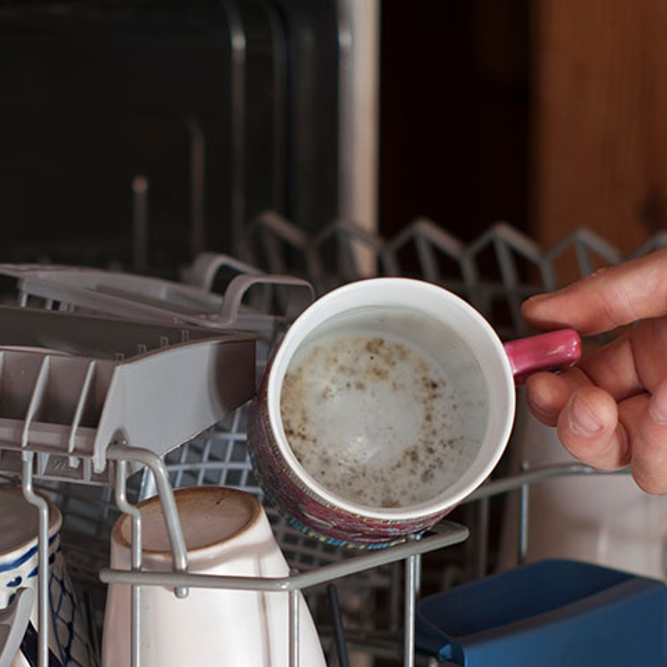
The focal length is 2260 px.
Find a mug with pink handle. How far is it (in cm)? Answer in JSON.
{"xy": [387, 409], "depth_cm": 76.5}
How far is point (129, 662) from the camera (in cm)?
73.1
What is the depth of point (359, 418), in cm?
76.2
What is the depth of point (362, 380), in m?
0.765
